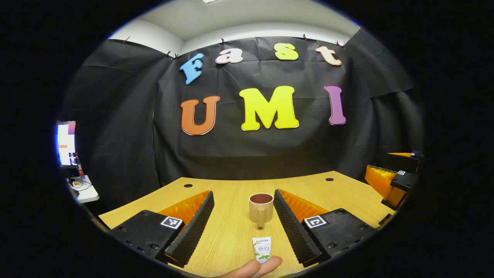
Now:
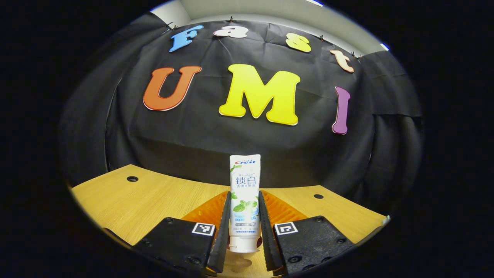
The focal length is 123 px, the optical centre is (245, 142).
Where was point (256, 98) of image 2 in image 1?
[264, 113]
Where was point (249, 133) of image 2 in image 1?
[266, 139]
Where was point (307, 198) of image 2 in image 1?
[320, 182]
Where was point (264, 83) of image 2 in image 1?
[268, 100]
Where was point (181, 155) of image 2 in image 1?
[222, 163]
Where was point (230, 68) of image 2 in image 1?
[240, 94]
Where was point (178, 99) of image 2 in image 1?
[211, 124]
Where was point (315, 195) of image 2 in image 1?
[326, 179]
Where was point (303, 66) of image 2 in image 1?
[295, 75]
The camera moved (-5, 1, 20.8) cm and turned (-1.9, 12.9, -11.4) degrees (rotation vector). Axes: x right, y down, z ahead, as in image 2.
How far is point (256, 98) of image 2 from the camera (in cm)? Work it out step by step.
In image 1: (264, 113)
Lens distortion: too large to triangulate
Estimated depth ≈ 48.9 cm
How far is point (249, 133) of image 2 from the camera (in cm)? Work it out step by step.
In image 1: (266, 139)
Lens distortion: small
Without the rotation = (266, 139) rotated by (1.9, -12.9, 11.4) degrees = (239, 136)
Shift in x = 239 - 249 = -10 px
Pixels from centre = 239 - 245 = -6 px
Depth = (focal length * move right - pixels from centre * move ahead) / shift = (123 * (-5) - (-6) * 20.8) / (-10) = (-615 - (-124.8)) / (-10) = -490.2 / (-10) = 49.0 cm
